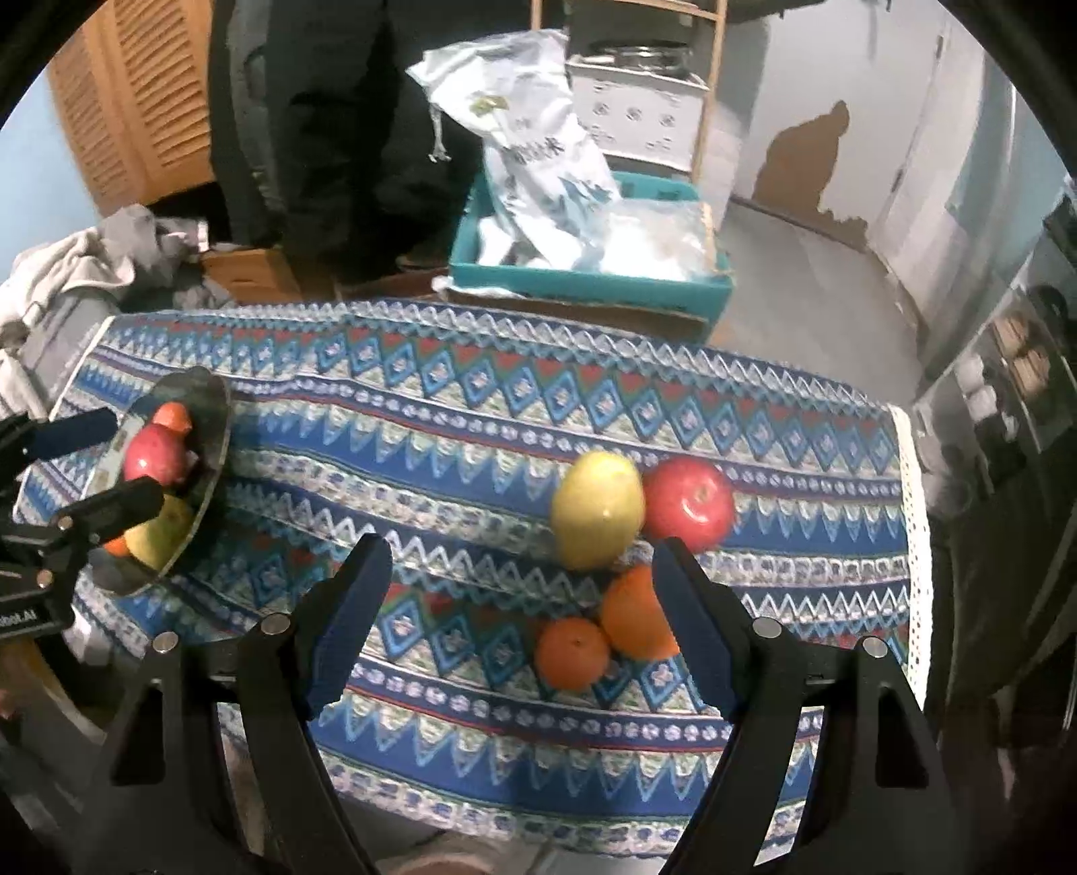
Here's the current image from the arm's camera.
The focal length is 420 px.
> As the camera sees it, how much left or right, up or down, and forward or back does the red apple located at [690, 497] need to travel to get to the yellow fruit located at [596, 511]?
Left 6.4 centimeters, down 0.6 centimeters, back 0.6 centimeters.
> Hey, can you tell me if the yellow fruit located at [596, 511] is wider than 2.4 centimeters? True or false?
True.
